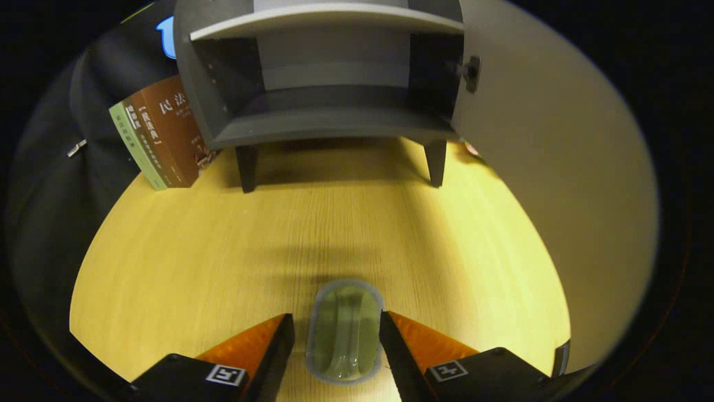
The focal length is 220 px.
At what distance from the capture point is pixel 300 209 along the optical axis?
337 millimetres

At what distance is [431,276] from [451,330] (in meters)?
0.08

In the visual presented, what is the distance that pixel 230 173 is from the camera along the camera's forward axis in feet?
1.34

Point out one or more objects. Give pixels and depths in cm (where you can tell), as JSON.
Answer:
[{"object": "shelf", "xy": [330, 17]}, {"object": "grey cabinet", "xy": [330, 129], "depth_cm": 27.9}, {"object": "metal hinge", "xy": [471, 72]}, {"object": "wooden table", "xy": [199, 263], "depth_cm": 25.5}]

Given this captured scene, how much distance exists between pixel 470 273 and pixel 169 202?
0.56 meters

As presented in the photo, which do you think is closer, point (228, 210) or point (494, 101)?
point (494, 101)

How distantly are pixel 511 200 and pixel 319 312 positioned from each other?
1.340 feet

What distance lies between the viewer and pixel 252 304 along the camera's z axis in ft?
0.72

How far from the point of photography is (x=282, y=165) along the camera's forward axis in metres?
0.42

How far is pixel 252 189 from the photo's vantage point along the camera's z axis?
0.37 metres

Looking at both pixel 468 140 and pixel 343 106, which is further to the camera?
pixel 343 106

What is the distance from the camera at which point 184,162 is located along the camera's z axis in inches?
14.32

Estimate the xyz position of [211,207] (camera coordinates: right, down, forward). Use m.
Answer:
(-0.256, 0.007, 0.339)

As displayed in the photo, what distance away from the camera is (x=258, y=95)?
42.9 cm

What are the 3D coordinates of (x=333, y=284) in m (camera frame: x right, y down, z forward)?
(-0.026, 0.110, 0.241)

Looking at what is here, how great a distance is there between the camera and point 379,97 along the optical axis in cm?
38.6

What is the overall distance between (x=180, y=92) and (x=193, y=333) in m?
0.48

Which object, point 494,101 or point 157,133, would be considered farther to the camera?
point 157,133
